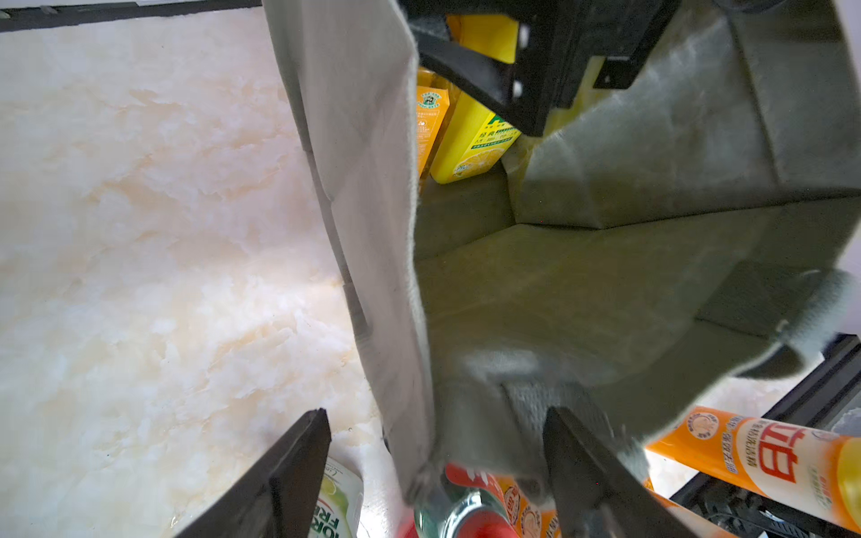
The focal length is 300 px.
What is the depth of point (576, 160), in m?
0.25
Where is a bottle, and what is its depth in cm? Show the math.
Position in the image: (760, 458)
Endpoints: (753, 491), (780, 422)
Span in pixels = sqrt((780 - 753)^2 + (491 - 422)^2) = 74 px
True span: about 5.4 cm
Depth = focal length * true span / span in pixels = 300 * 5.4 / 74 = 21.9 cm
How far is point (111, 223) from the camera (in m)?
0.28
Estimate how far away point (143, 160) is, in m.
0.30
